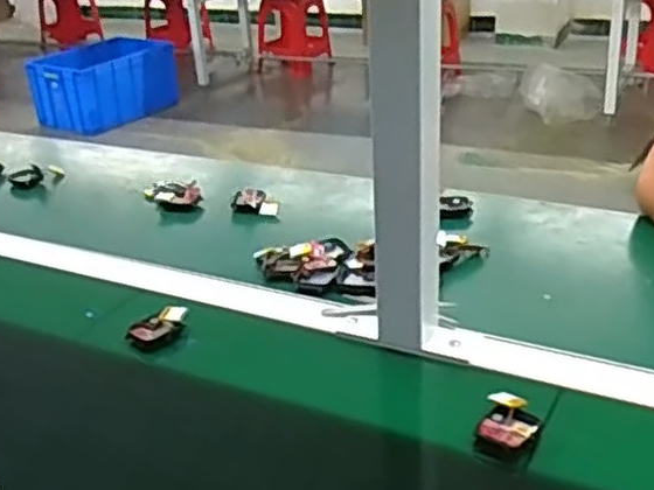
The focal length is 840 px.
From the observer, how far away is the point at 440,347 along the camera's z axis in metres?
0.69

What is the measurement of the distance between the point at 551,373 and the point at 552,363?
13mm

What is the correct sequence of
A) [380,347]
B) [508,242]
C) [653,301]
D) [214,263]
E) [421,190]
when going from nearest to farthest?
[421,190], [380,347], [653,301], [508,242], [214,263]

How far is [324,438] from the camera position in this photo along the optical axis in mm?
726

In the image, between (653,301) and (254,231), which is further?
(254,231)

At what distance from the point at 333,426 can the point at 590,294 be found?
0.903 feet

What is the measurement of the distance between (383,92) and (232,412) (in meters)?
0.29

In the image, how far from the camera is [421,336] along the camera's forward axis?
683 millimetres

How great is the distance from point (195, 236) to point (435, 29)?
468 millimetres

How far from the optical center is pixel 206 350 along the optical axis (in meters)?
0.73

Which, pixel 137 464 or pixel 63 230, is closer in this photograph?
pixel 137 464

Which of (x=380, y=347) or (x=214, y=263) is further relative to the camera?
(x=214, y=263)

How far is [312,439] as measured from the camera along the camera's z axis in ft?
2.37

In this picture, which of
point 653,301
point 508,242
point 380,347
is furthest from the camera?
point 508,242

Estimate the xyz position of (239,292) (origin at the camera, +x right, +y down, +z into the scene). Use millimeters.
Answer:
(-78, 43, 759)

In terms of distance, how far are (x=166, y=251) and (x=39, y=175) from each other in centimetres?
23.2

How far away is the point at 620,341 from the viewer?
0.75 metres

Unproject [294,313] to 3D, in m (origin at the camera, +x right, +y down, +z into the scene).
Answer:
(-0.028, 0.060, 0.744)

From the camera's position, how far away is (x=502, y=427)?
0.59 m

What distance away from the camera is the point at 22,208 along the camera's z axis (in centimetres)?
103.9

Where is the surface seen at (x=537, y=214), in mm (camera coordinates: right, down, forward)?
(222, -33, 899)

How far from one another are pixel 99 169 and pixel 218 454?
0.54 m

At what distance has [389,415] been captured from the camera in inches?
28.29
